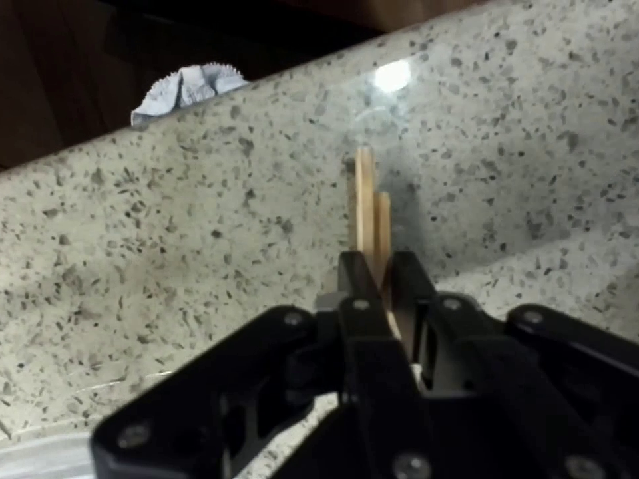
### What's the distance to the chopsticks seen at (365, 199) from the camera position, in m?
approximately 0.170 metres

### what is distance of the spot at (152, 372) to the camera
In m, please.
approximately 0.176 metres

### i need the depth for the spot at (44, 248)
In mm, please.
approximately 175 millimetres

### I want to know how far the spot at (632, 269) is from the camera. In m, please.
approximately 0.188 metres

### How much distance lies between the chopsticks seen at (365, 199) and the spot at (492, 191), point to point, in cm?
approximately 5.1 centimetres

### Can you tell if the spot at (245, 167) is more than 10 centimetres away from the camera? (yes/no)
yes

